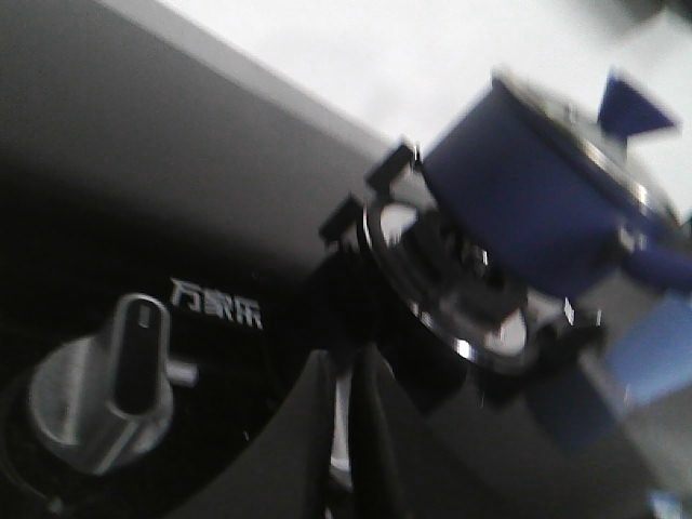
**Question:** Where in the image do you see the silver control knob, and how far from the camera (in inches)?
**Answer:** [107, 385], 5.5 inches

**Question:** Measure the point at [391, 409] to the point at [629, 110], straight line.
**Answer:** About 13.7 inches.

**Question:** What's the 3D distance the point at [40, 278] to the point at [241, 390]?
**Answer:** I'd say 3.4 inches.

